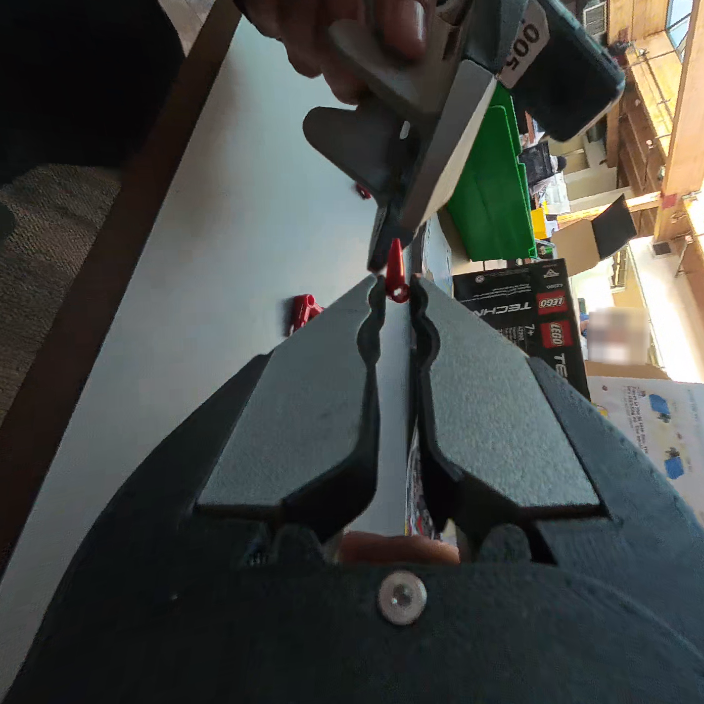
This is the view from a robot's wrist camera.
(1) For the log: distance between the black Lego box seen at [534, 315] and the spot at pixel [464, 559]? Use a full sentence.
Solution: As the crow flies, the black Lego box seen at [534, 315] to the spot at pixel [464, 559] is 37.6 cm.
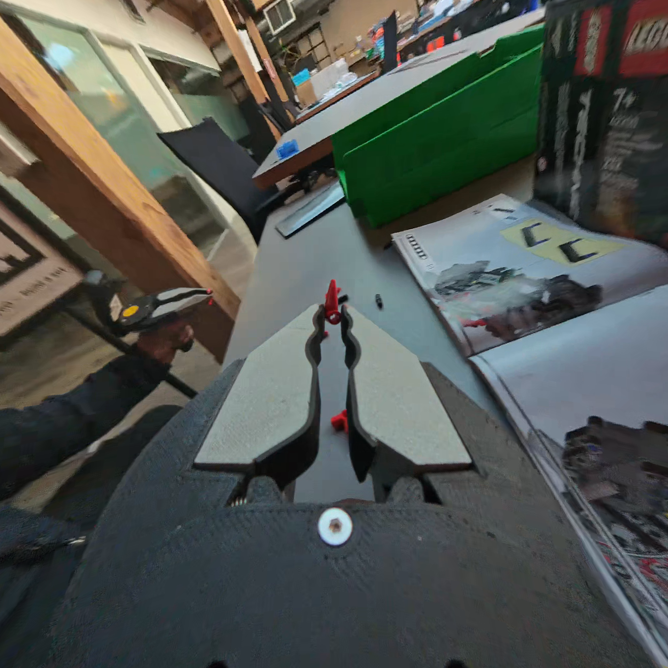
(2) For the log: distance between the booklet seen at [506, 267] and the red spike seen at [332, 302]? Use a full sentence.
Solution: As the crow flies, the booklet seen at [506, 267] to the red spike seen at [332, 302] is 16.0 cm.
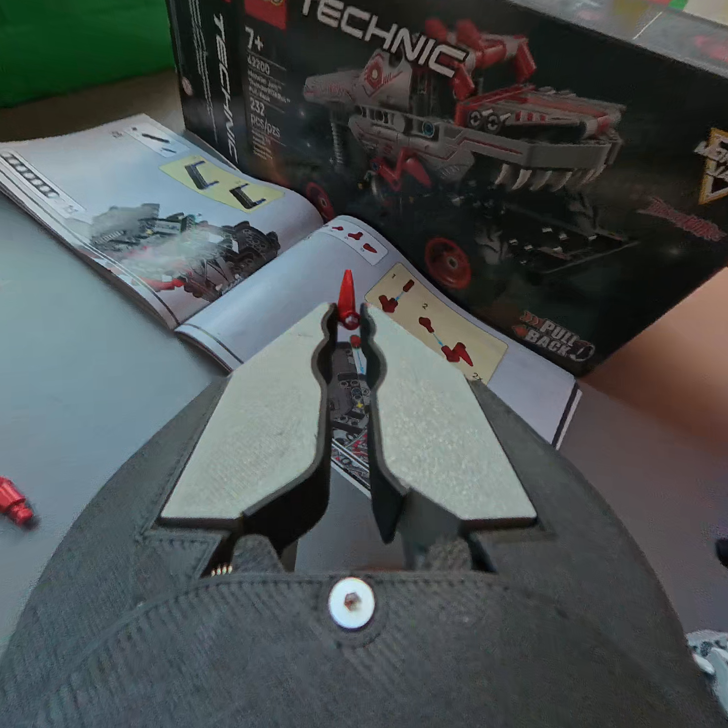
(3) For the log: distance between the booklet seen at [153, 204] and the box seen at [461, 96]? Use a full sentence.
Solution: As the crow flies, the booklet seen at [153, 204] to the box seen at [461, 96] is 19.4 cm.
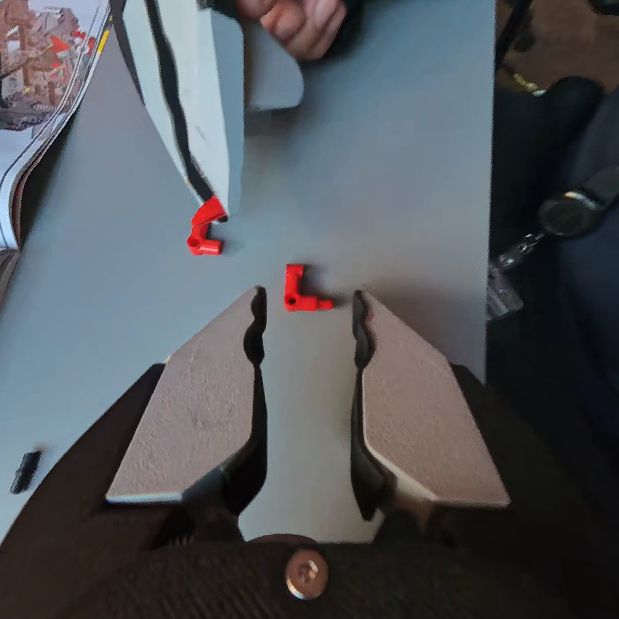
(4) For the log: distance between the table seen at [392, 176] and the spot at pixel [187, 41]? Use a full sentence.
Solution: As the crow flies, the table seen at [392, 176] to the spot at pixel [187, 41] is 11.5 cm.
